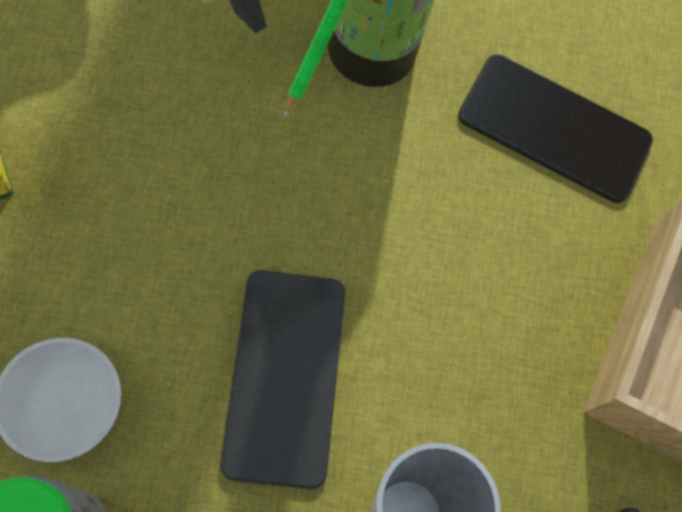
Give me the range from the camera to the bowl at pixel (57, 399).
A) 58.5 centimeters
B) 117.5 centimeters
Answer: A) 58.5 centimeters
Give me the depth of the phone at pixel (556, 128).
A) 142.4 centimeters
B) 16.1 centimeters
C) 68.9 centimeters
D) 33.3 centimeters
Answer: C) 68.9 centimeters
what depth is point (618, 437) at
A) 61.6 centimeters
B) 289.0 centimeters
C) 133.4 centimeters
D) 28.4 centimeters
Answer: A) 61.6 centimeters
In this picture, how far from the camera is point (264, 319)?
A) 21.8 centimeters
B) 102.8 centimeters
C) 36.6 centimeters
D) 61.3 centimeters
Answer: D) 61.3 centimeters
